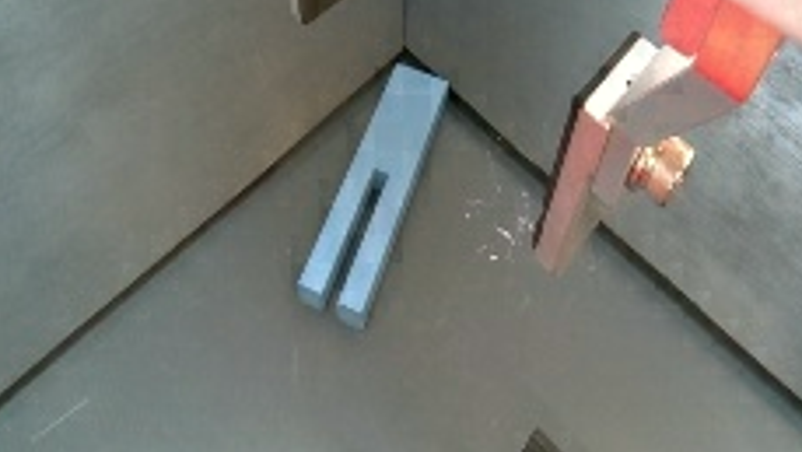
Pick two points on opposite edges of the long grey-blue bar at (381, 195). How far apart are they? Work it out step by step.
Real size ~ 4.2 cm
Opposite edges: (343, 179), (407, 207)
Size in the image = sqrt((407 - 343)**2 + (207 - 179)**2) = 70 px
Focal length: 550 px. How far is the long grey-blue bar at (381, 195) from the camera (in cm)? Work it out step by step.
Depth = focal length * real size / size in the image = 550 * 4.2 / 70 = 33.0 cm
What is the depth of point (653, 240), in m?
0.321
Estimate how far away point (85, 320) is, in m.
0.305
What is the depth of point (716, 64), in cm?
8.9
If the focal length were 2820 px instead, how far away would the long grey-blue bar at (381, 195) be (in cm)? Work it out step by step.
Depth = focal length * real size / size in the image = 2820 * 4.2 / 70 = 169.2 cm
